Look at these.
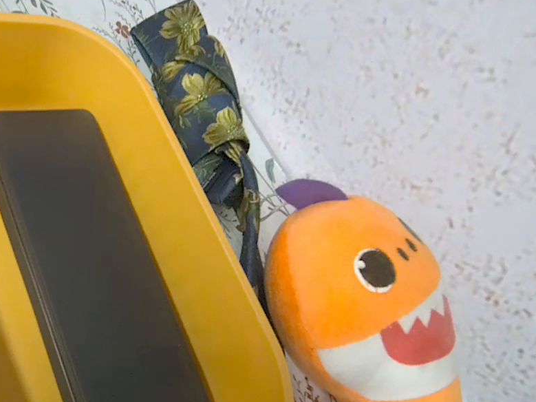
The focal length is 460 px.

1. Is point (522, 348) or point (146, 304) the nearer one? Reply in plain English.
Point (146, 304), I think.
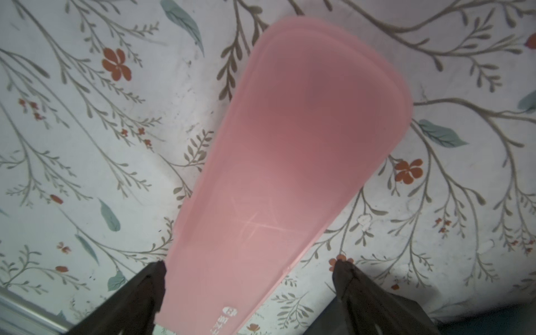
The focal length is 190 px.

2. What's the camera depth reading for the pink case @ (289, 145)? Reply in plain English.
I'd estimate 0.099 m.
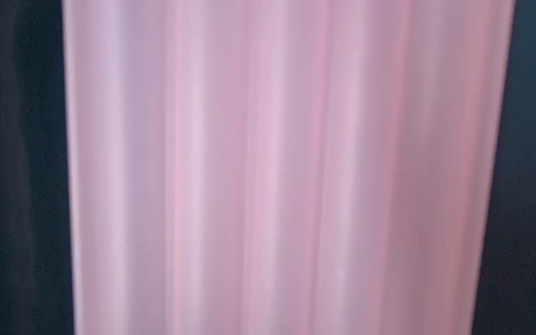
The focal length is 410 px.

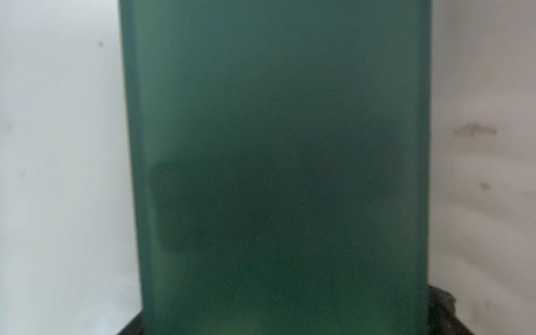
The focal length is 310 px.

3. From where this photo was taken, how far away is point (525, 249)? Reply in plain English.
0.109 m.
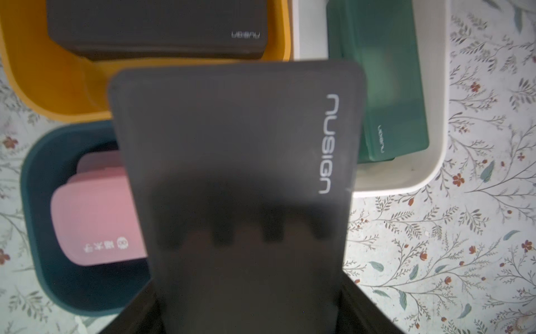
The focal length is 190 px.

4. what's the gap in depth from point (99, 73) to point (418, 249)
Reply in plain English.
Point (418, 249) is 0.057 m farther back.
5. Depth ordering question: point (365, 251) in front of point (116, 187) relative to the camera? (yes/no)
no
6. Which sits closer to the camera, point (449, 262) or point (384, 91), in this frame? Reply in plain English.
Point (384, 91) is closest.
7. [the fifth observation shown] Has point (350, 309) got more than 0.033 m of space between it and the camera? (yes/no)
yes
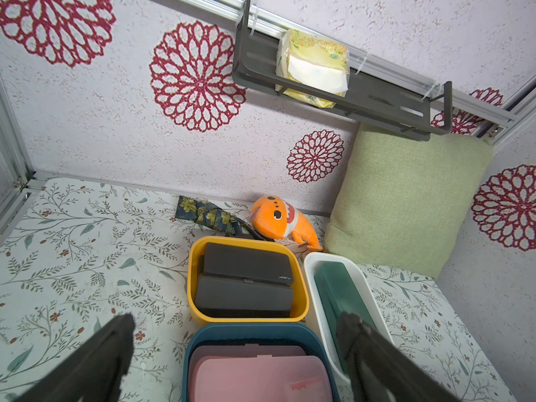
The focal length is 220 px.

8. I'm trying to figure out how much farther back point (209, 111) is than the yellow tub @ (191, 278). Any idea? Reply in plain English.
by 0.095 m
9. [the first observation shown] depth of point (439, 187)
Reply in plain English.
Somewhere near 0.428 m.
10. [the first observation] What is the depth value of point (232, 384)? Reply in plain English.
Point (232, 384) sits about 0.240 m away.
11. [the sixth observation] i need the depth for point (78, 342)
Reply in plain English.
Approximately 0.318 m.
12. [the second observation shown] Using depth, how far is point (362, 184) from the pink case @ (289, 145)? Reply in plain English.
Best guess: 0.050 m.
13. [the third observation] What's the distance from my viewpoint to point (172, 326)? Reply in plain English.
I'd say 0.070 m.
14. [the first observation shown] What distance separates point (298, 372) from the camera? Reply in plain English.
It's roughly 0.336 m from the lens.
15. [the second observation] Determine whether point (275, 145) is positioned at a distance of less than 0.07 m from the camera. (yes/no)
no
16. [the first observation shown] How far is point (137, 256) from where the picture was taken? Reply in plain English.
About 0.248 m.
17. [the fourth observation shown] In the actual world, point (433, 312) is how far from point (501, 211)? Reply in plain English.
That's roughly 0.049 m.
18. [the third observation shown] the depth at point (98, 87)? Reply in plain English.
The depth is 0.070 m.
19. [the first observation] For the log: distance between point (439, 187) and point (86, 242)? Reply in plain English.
Approximately 0.298 m.
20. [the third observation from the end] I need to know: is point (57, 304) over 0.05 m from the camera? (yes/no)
yes
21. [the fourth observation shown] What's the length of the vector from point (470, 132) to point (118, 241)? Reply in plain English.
roughly 0.118 m
